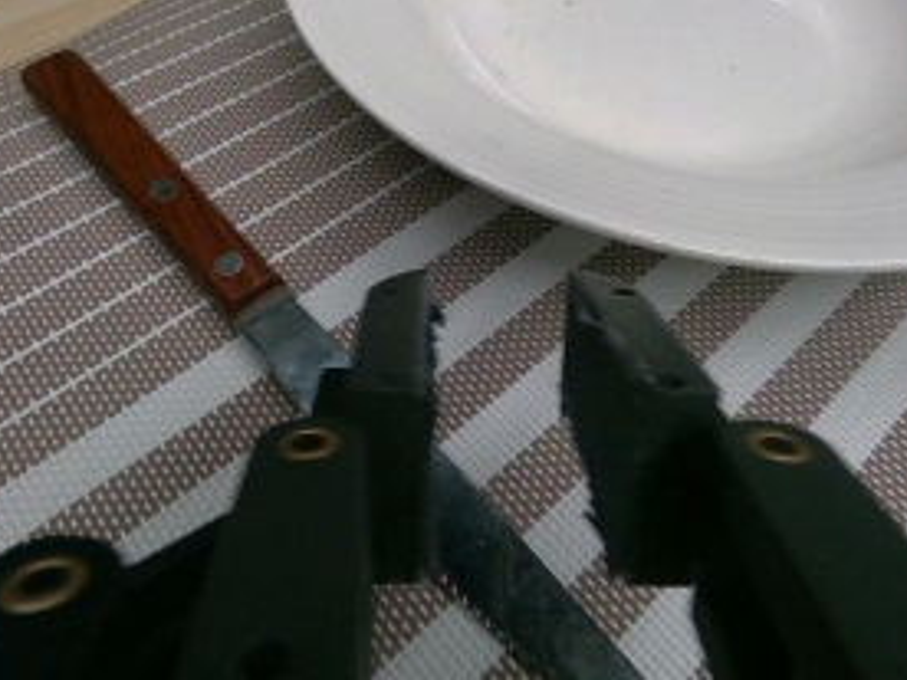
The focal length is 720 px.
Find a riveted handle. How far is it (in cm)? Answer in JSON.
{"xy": [221, 261], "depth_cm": 14.9}
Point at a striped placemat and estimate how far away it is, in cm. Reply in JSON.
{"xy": [8, 392], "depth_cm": 14.0}
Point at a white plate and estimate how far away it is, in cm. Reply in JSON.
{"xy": [773, 80], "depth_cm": 18.9}
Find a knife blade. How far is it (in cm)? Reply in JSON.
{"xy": [507, 586], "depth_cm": 12.0}
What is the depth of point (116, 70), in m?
0.195
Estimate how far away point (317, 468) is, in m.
0.066
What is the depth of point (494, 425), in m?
0.139
